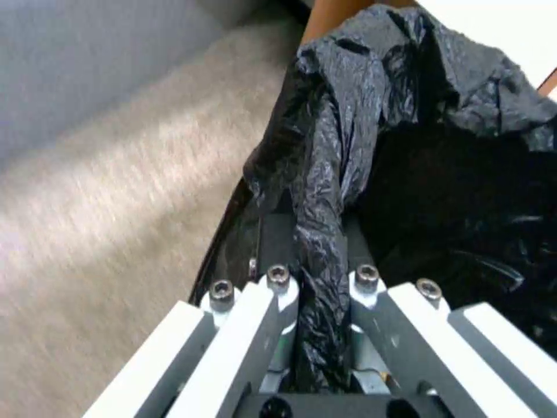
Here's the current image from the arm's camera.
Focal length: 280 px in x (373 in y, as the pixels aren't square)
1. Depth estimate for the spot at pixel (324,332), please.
9.0 centimetres
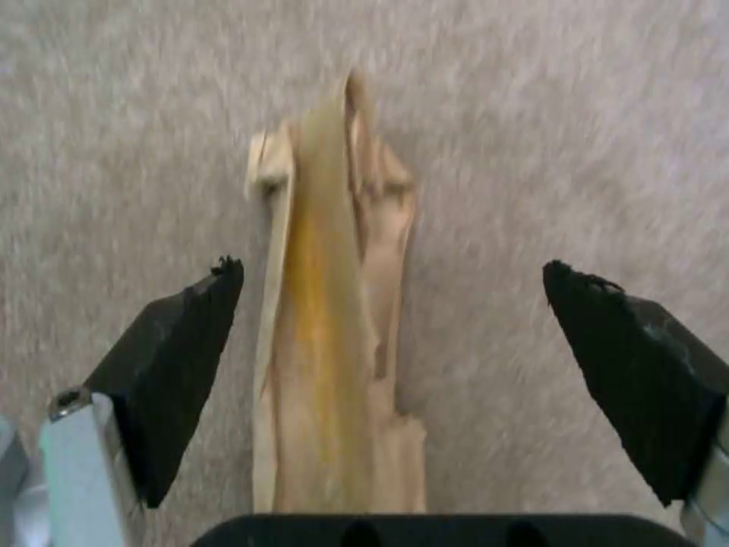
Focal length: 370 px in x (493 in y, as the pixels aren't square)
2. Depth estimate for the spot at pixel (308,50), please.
19.6 centimetres
